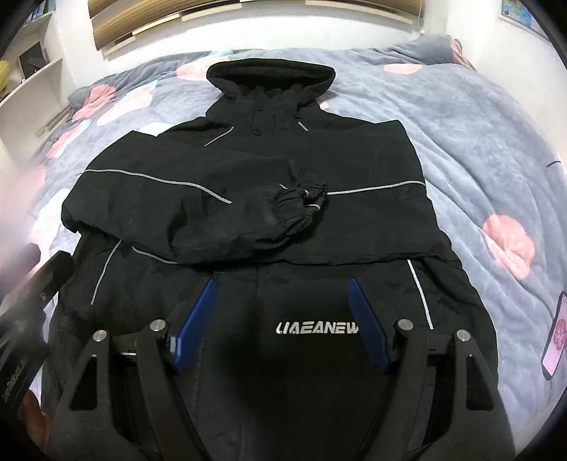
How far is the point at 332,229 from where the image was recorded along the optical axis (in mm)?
205

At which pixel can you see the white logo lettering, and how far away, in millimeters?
(317, 328), 160 millimeters

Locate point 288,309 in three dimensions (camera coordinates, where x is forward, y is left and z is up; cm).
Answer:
(17.3, -0.7, -6.9)

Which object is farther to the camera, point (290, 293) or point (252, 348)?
point (290, 293)

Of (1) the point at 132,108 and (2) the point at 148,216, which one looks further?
(1) the point at 132,108

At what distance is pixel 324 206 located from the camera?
224 mm

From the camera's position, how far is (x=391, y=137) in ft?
0.88

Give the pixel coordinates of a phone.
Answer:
(554,340)

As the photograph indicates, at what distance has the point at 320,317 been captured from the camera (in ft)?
0.54

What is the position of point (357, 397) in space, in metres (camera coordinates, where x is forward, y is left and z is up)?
(0.119, -0.058, -0.130)

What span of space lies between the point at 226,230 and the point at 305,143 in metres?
0.19

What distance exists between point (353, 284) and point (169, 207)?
0.16 meters

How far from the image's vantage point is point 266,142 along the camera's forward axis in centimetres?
30.7

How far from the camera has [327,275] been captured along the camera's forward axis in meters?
0.19

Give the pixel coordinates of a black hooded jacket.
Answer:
[248,198]

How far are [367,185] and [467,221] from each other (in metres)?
0.17

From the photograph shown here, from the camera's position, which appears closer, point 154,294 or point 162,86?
point 154,294

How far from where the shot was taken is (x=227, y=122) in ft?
1.11

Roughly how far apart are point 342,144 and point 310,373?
0.27 meters

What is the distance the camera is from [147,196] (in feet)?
0.59
